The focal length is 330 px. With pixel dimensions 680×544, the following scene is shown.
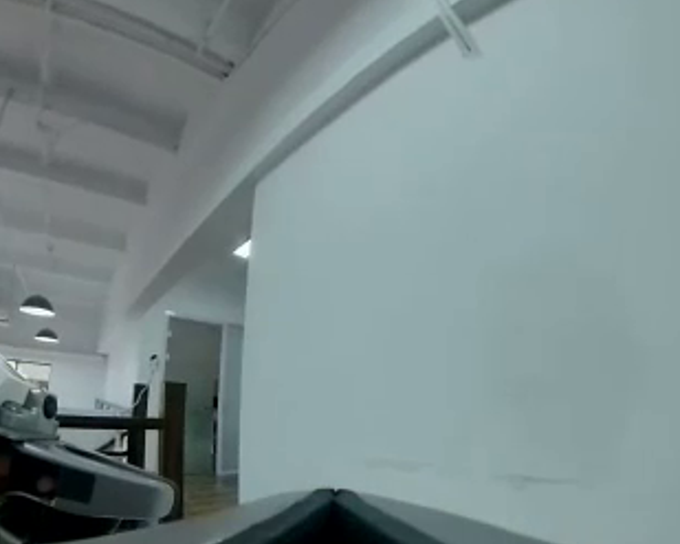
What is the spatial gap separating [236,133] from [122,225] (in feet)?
10.689

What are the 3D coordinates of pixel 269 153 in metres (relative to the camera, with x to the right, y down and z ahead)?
(-0.277, -0.481, 1.320)

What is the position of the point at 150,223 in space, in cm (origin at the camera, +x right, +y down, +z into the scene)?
(-185.3, -52.9, 306.6)

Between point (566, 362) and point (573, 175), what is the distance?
1.049 feet

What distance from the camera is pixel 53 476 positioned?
0.132m

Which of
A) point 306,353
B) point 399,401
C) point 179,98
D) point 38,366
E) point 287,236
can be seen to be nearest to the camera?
point 399,401

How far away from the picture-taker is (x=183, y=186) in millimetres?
2348

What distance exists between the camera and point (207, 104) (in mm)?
2401

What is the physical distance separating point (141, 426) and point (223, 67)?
2388 millimetres

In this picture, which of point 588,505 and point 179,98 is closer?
point 588,505

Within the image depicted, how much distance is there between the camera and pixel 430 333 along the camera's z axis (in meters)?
0.642

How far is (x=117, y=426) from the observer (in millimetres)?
1631

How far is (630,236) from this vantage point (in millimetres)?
426

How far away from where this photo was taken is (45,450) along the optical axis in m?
0.142

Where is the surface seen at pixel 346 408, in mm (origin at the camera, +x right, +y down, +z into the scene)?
(17, 322, 744)

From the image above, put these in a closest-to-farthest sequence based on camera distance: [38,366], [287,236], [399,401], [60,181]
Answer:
[399,401], [287,236], [60,181], [38,366]

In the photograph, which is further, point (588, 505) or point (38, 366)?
point (38, 366)

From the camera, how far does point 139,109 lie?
257.5 centimetres

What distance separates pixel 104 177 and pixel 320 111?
3.360m

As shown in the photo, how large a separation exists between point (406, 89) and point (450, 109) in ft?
0.644

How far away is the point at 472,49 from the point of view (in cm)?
75.9

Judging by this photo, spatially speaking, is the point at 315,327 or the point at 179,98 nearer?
the point at 315,327

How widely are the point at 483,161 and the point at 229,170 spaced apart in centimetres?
130.2
